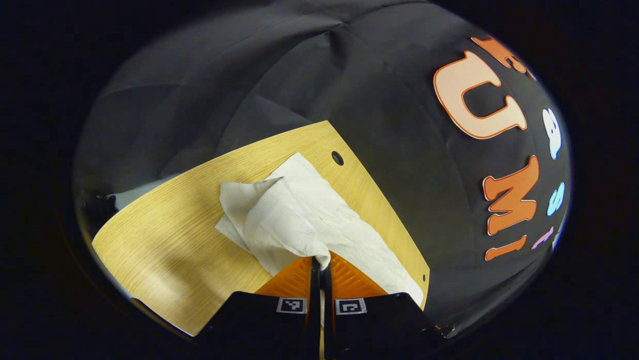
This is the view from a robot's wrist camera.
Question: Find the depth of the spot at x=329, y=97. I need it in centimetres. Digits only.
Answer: 53.6

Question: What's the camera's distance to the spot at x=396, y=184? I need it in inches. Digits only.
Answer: 24.4

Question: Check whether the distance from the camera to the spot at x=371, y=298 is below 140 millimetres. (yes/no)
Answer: yes

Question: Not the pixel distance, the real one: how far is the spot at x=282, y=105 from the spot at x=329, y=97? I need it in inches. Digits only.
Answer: 6.8

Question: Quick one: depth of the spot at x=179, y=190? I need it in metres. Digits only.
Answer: 0.178

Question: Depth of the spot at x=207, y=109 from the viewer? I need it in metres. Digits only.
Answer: 0.385

